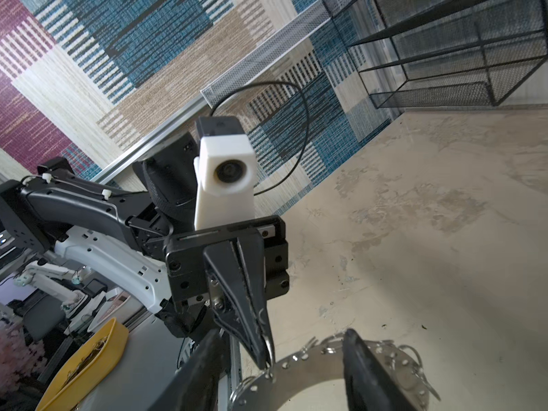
[request] In the image from the wrist camera, what shift lines the gripper up on the disc seen at (x=312, y=362) (centimeters)?
[reply] 1.7 centimetres to the right; 3.8 centimetres down.
[request] How much further along its pointing direction must the tool tip go to reach the level of the disc seen at (x=312, y=362) (centimeters)?
[reply] Around 1.2 centimetres.
